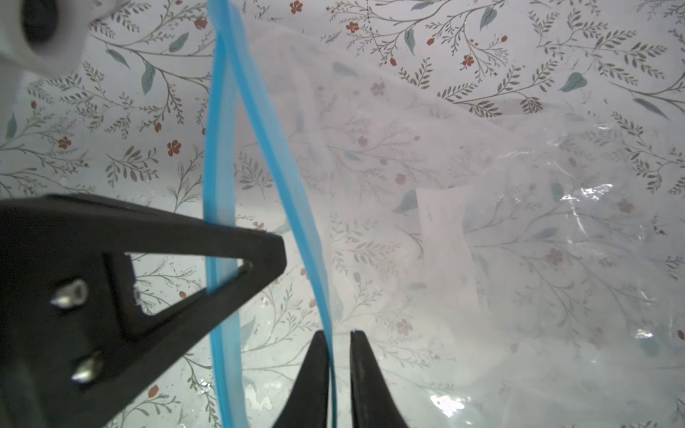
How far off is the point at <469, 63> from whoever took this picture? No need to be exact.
27 centimeters
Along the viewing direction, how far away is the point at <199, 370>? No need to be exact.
23 centimeters
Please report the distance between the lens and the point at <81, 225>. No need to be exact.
6 centimeters
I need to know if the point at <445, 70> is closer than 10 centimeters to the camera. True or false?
false
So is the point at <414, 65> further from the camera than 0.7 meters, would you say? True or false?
false
